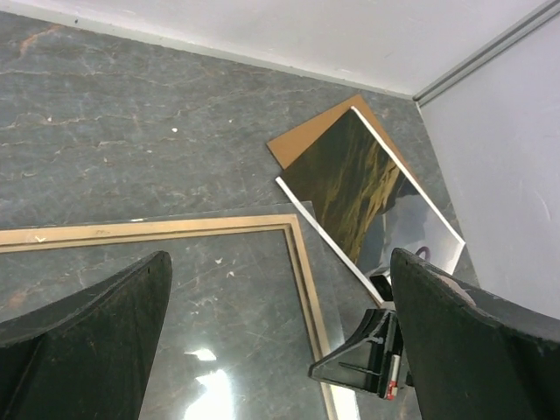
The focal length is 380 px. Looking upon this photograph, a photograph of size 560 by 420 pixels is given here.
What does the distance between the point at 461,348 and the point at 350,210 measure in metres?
0.599

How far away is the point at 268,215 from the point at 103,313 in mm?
476

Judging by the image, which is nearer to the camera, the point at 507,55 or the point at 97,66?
the point at 97,66

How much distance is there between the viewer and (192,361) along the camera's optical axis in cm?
45.8

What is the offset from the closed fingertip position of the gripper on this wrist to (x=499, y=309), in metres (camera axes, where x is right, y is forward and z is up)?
(0.051, -0.063, -0.004)

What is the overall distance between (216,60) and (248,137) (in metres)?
0.148

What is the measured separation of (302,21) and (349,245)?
394mm

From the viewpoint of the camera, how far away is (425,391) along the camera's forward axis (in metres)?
0.112

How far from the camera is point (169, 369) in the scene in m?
0.442

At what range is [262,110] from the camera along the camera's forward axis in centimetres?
65.6

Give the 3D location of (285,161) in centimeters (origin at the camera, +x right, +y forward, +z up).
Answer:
(1.0, 63.9, 8.2)

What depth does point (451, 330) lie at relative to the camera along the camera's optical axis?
0.309ft

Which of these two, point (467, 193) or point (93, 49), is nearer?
point (93, 49)

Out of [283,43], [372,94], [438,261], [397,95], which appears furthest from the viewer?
[397,95]

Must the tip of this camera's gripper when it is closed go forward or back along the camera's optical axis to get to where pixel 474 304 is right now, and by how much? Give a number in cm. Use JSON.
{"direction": "back", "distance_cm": 6.0}

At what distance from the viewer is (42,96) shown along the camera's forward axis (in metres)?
0.472

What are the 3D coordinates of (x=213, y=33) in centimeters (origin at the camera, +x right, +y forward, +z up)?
(-11.2, 63.0, 29.4)

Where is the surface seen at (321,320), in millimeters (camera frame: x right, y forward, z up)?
(62, 559, -164)

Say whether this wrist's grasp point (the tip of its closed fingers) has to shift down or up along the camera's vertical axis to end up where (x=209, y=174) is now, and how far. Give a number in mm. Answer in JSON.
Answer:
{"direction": "up", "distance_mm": 71}

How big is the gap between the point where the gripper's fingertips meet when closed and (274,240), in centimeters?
43.0

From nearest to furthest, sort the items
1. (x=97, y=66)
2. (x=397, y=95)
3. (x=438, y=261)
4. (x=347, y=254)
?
(x=97, y=66) < (x=347, y=254) < (x=438, y=261) < (x=397, y=95)

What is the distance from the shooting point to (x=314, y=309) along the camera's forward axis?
558 mm

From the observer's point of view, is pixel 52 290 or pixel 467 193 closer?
pixel 52 290

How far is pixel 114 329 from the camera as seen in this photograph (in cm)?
9.8

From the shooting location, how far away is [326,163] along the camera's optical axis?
69.1 cm

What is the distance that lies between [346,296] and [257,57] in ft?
1.489

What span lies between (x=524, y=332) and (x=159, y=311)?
0.110 meters
